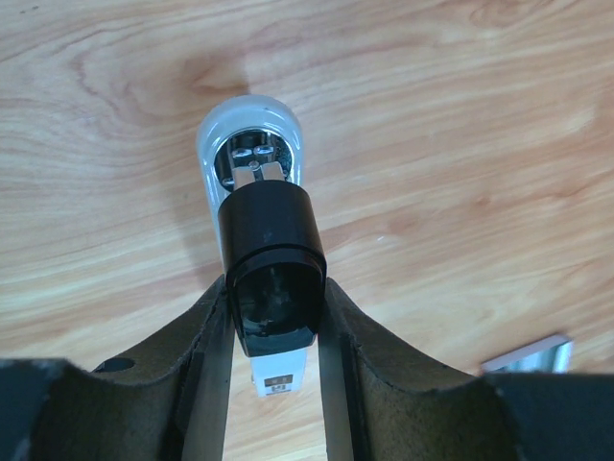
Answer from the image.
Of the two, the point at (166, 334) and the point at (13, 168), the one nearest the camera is the point at (166, 334).
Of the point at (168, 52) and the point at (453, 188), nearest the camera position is the point at (168, 52).
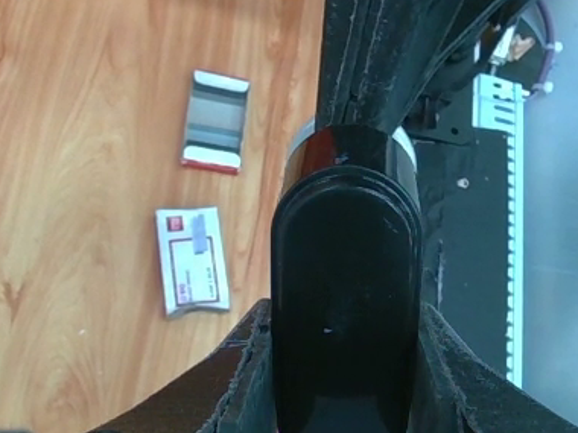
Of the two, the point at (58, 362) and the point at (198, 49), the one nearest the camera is the point at (58, 362).
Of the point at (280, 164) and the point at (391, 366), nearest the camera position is the point at (391, 366).
